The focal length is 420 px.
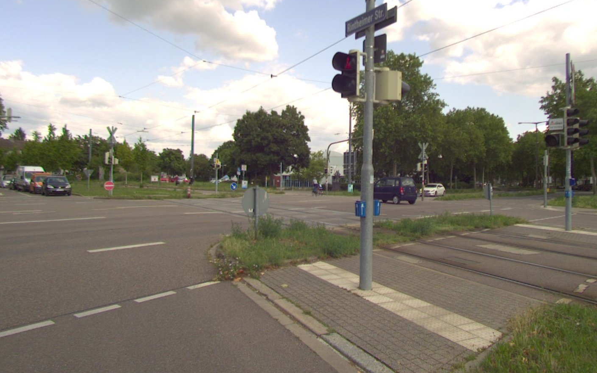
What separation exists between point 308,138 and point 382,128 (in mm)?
19585

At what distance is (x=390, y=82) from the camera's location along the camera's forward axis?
5.30 m

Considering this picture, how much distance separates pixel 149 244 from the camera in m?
9.10

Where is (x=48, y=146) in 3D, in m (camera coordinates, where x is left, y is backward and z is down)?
(29.96, -52.35, -4.79)

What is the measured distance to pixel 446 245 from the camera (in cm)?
955

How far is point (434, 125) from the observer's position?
53.0m

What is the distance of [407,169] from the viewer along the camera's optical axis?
66935mm

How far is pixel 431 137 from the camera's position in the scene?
2002 inches

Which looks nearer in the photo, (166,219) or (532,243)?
(532,243)

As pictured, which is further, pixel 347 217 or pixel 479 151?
pixel 479 151

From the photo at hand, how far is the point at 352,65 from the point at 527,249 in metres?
6.30

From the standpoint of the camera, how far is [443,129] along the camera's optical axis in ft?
208

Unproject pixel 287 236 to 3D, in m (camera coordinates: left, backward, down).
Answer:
(0.23, -9.46, 1.09)

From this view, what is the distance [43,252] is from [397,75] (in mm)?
7186

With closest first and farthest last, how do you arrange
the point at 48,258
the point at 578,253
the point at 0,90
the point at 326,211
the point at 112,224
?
the point at 48,258
the point at 578,253
the point at 112,224
the point at 326,211
the point at 0,90

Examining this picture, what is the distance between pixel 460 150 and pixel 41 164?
56.8 m

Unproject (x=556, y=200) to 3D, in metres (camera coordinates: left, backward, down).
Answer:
(-17.73, -28.32, 0.94)

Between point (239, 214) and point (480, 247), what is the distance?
11.1 meters

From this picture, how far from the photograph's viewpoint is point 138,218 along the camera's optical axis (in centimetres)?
1499

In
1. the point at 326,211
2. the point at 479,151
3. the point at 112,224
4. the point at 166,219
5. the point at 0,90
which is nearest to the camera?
the point at 112,224

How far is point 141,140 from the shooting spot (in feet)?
185

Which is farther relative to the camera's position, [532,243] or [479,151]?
[479,151]

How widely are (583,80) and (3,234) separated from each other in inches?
1903
